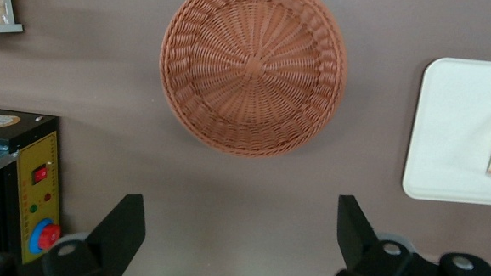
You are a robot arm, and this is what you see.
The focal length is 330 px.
**Current distance from fingertips to the basket at pixel (253, 58)? Round it.**
Measured at the fingertips, my distance to the basket at pixel (253, 58) is 0.41 m.

